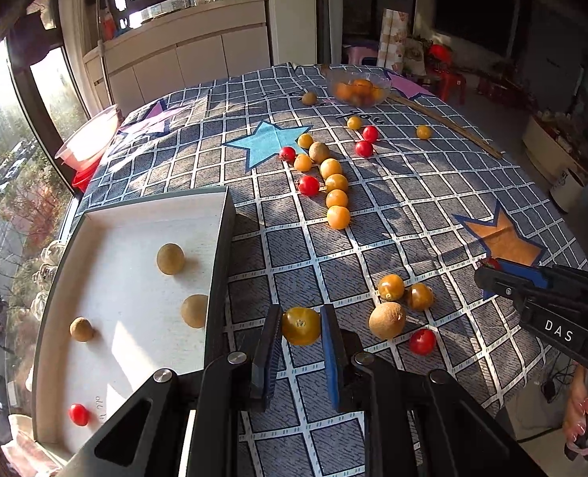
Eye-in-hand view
Operator: Estimate, in the real 3D scene, the distance from the point at (406, 207) to the point at (200, 183).
Robot: About 0.240 m, straight-line.
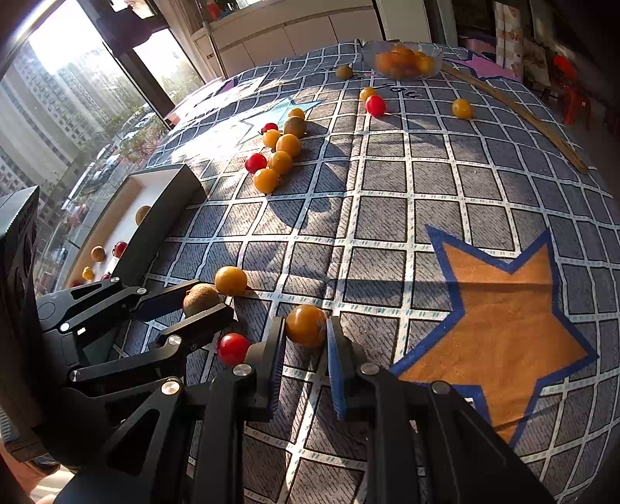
Operator: Estimate, in the real 3D scene, the distance from the point at (185, 131) to the point at (152, 109).
Robot: About 1.125 m, straight-line.
